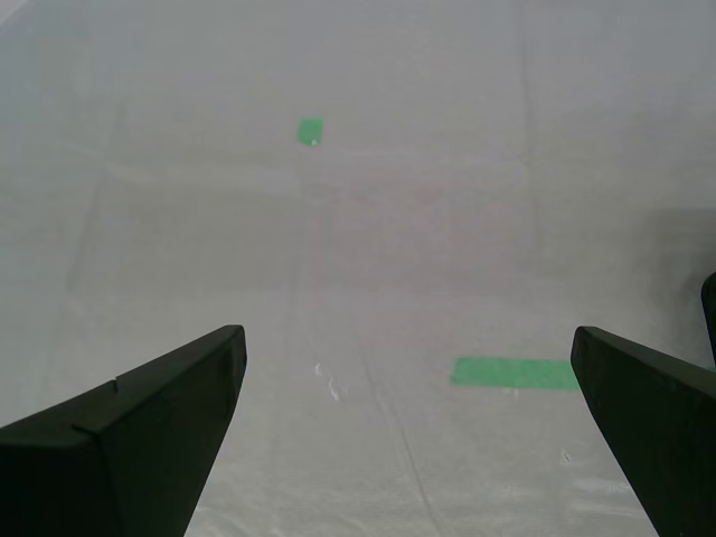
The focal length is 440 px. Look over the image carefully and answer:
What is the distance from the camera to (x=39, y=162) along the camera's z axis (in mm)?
357

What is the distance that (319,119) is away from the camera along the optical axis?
0.355 m

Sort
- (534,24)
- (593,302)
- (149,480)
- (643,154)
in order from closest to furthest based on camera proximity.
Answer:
(149,480), (593,302), (643,154), (534,24)

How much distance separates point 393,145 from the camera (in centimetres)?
34.3

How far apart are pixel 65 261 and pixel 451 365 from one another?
0.961 feet

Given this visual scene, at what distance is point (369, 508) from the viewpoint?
262 millimetres

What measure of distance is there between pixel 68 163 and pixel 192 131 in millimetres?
105

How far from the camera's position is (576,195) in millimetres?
322

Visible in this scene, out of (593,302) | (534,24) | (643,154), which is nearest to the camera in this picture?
(593,302)

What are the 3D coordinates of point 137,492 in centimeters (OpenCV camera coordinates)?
(-3.5, 3.3, 6.6)

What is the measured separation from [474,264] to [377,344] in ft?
0.289

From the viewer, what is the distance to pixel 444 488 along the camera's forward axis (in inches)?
10.36

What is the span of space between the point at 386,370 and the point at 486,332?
7.1 cm

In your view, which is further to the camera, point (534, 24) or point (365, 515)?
point (534, 24)

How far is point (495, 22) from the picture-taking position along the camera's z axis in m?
0.379

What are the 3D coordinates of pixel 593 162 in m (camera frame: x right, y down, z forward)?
(0.171, -0.083, 0.330)

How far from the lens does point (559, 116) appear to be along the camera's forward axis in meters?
0.344

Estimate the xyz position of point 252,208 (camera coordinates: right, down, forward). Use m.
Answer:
(-0.087, -0.049, 0.332)

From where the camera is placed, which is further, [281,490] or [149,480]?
[281,490]

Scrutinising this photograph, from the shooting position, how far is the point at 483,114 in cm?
34.8

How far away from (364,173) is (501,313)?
145 millimetres
